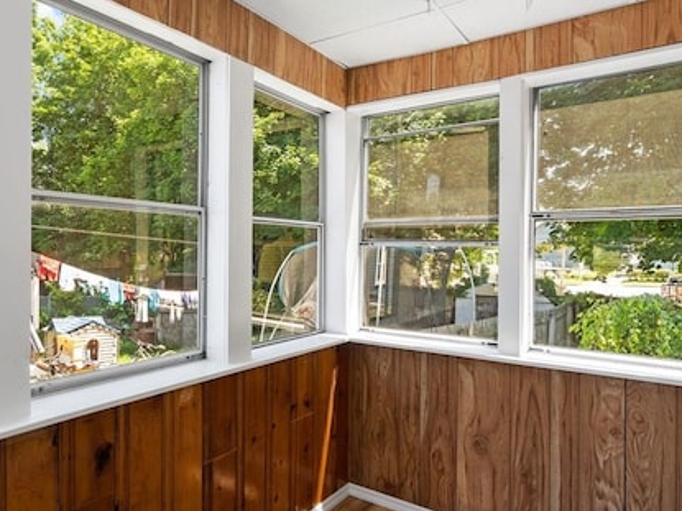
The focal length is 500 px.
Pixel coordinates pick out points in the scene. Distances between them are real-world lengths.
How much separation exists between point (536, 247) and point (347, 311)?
48.1 inches

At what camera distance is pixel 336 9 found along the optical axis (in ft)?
8.22

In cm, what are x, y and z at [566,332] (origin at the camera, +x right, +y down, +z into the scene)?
(121, 42, 289)

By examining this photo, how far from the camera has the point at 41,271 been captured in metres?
1.73

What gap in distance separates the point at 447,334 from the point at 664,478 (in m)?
1.21

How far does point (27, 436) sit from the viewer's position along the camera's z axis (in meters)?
1.52

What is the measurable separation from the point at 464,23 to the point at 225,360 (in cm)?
216

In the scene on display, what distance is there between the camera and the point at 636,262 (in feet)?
8.92

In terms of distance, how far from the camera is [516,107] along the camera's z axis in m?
2.85

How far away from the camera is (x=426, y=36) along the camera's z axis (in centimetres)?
287

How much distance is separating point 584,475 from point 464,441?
59cm

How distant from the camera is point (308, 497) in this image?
293 centimetres

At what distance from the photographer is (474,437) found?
295 cm

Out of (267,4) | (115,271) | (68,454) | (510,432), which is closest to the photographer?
(68,454)

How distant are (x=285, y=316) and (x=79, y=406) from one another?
1518 millimetres

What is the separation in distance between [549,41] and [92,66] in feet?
7.58

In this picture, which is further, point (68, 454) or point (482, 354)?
point (482, 354)

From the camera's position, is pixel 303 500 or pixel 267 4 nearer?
pixel 267 4

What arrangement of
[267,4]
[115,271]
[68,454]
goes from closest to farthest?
[68,454] < [115,271] < [267,4]

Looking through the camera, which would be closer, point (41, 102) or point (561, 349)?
point (41, 102)

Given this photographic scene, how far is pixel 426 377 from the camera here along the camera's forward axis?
308cm

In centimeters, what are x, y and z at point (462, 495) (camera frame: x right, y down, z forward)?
(68, 137, 298)

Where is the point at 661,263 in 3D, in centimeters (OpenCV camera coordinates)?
(157, 4, 268)
